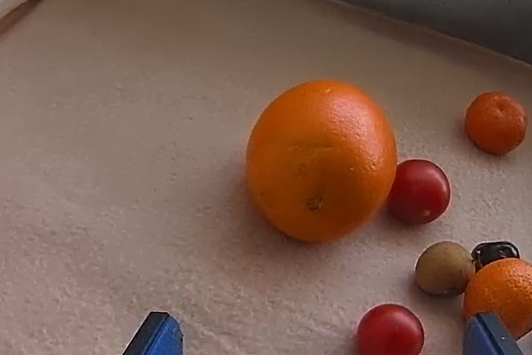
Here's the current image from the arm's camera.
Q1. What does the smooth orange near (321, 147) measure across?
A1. 0.064 metres

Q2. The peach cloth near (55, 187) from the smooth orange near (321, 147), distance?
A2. 0.113 metres

